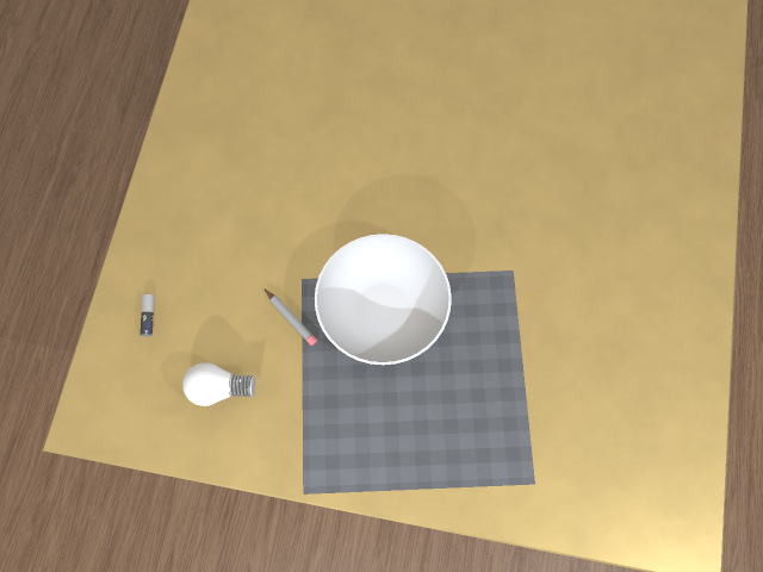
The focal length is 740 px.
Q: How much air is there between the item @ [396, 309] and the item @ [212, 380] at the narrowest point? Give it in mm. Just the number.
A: 96
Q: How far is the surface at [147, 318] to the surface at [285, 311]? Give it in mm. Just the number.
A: 166
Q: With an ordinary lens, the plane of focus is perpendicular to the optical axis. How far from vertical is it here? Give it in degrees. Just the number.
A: 72
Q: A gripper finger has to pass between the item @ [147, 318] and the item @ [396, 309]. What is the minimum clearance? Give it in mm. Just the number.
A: 204
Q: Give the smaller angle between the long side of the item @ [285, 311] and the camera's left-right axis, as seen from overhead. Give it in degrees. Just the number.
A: 47
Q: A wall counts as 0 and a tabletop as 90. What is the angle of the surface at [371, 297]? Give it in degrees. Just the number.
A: 90
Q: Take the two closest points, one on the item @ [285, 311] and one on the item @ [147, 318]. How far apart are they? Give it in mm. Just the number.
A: 134
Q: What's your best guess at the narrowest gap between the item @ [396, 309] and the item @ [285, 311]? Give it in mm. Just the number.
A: 26
